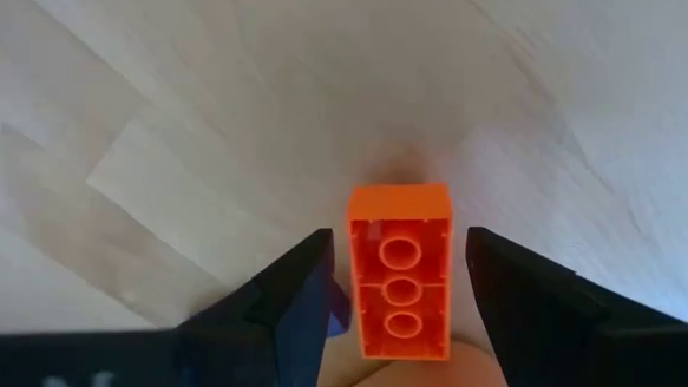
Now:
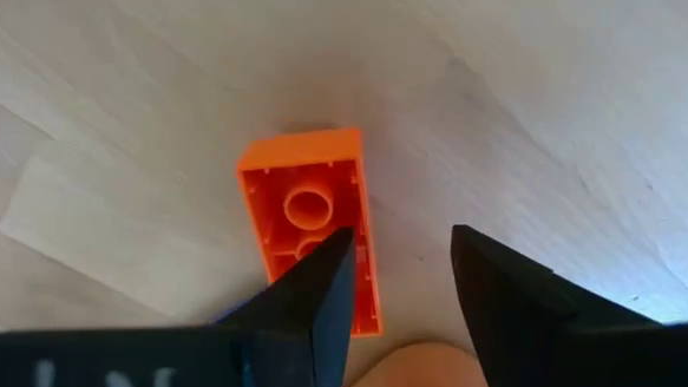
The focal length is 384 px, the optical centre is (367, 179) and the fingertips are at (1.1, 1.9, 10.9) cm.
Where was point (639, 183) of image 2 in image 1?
[683, 220]
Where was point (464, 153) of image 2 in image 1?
[528, 175]
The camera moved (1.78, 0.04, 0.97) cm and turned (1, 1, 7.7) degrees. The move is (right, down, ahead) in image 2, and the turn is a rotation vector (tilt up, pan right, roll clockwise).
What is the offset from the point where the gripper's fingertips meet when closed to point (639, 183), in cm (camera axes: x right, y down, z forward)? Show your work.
Same point in image 1: (683, 220)
Lens distortion: small
Corrected for the turn = (683, 220) rotated by (-1, -1, -7.7) degrees = (675, 184)
Parallax in x = 675 - 639 = 36 px
Pixels from centre = 675 - 367 = 308 px
Depth = (focal length * move right - pixels from centre * move ahead) / parallax = (384 * 1.78 - 308 * 0.97) / 36 = (683.52 - 298.76) / 36 = 384.76 / 36 = 10.7 cm
Right of the camera = (x - centre x) * depth / focal length = (639 - 367) * 10.7 / 384 = 7.6 cm
Down from the camera = (y - centre y) * depth / focal length = (183 - 179) * 10.7 / 384 = 0.1 cm
Offset = (right, down, depth) - fingertips = (7.6, 0.1, 10.7) - (1.1, 1.9, 10.9) = (6.5, -1.8, -0.2) cm
Is that point where the fingertips would close? no
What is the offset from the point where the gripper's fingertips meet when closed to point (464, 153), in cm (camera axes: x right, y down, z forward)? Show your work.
Same point in image 1: (528, 175)
Lens distortion: small
Corrected for the turn = (528, 175) rotated by (-1, -1, -7.7) degrees = (519, 161)
Parallax in x = 519 - 464 = 55 px
Pixels from centre = 519 - 367 = 152 px
Depth = (focal length * move right - pixels from centre * move ahead) / parallax = (384 * 1.78 - 152 * 0.97) / 55 = (683.52 - 147.44) / 55 = 536.08 / 55 = 9.7 cm
Right of the camera = (x - centre x) * depth / focal length = (464 - 367) * 9.7 / 384 = 2.5 cm
Down from the camera = (y - centre y) * depth / focal length = (153 - 179) * 9.7 / 384 = -0.7 cm
Offset = (right, down, depth) - fingertips = (2.5, -0.7, 9.7) - (1.1, 1.9, 10.9) = (1.4, -2.6, -1.2) cm
Is that point where the fingertips would close? no
